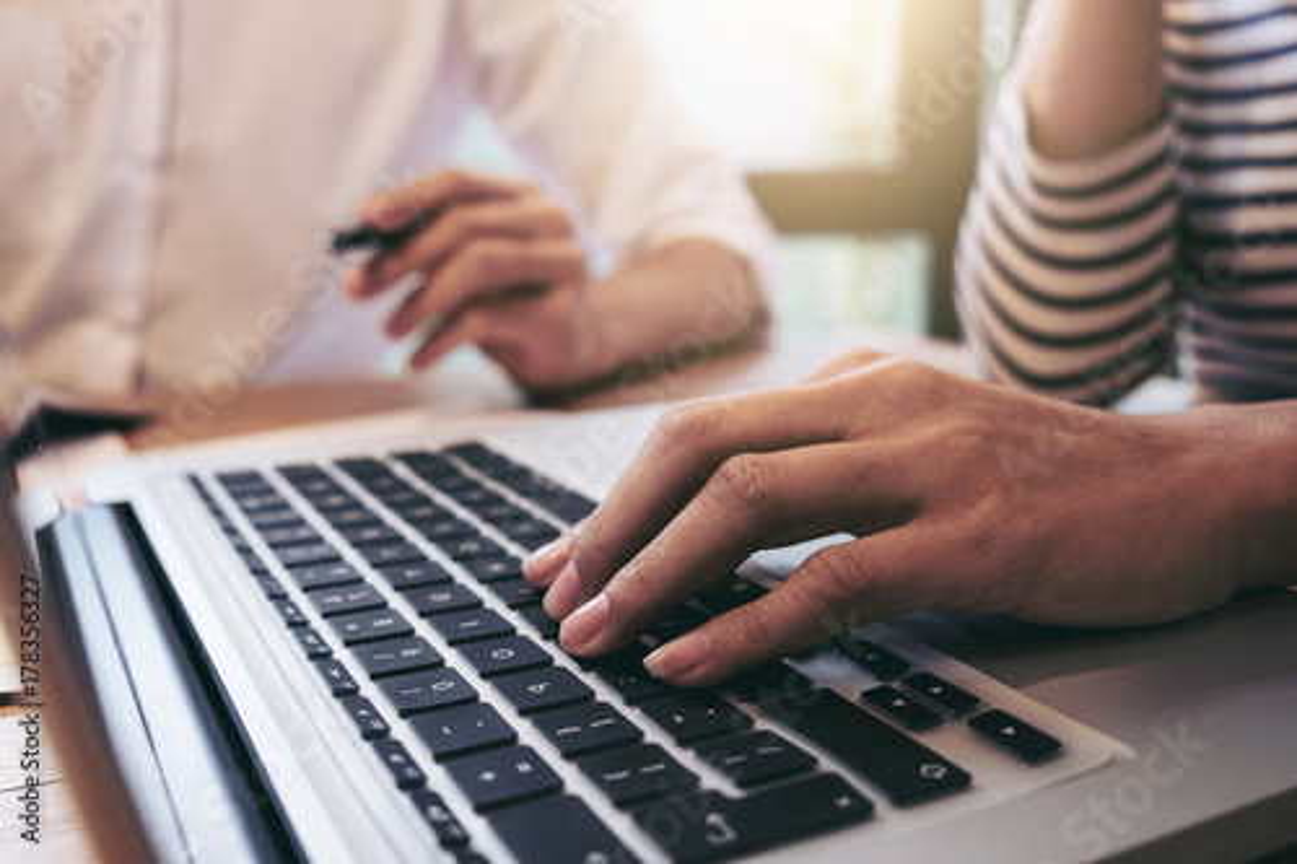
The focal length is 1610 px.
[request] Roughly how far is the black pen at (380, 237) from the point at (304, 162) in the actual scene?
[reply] 9.9 in
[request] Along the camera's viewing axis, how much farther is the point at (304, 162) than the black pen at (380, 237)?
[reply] 8.8 in
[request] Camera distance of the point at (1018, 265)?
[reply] 33.4 in
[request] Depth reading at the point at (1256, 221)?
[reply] 30.7 in
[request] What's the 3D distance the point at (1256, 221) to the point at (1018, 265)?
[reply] 4.8 in
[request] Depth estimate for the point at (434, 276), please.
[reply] 34.3 in
